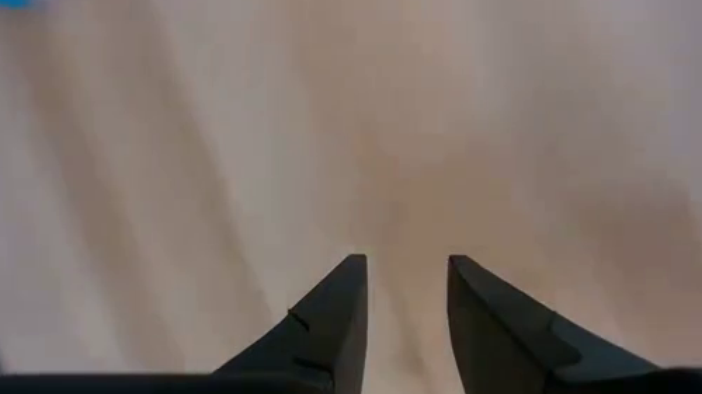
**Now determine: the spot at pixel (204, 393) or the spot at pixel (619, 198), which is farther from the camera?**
The spot at pixel (619, 198)

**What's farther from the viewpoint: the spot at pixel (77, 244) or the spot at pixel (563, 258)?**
The spot at pixel (77, 244)

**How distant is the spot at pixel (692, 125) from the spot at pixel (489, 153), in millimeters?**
53 mm

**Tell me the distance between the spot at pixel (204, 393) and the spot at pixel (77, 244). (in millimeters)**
185 mm

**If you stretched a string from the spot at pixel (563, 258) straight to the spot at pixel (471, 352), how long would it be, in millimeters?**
60 mm

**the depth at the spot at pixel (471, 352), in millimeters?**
86 mm

